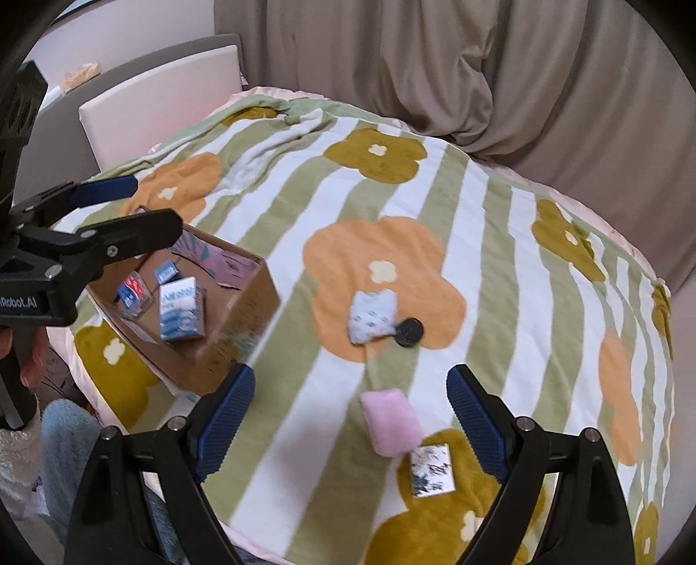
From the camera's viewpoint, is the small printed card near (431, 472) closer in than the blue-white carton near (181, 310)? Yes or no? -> Yes.
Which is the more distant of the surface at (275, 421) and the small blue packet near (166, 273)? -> That's the small blue packet near (166, 273).
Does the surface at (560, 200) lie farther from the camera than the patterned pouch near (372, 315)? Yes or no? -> Yes.
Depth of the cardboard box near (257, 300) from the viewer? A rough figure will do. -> I'd say 0.30 m.
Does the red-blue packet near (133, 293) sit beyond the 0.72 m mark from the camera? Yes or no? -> No.
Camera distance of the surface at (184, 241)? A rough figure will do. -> That's 0.36 m.
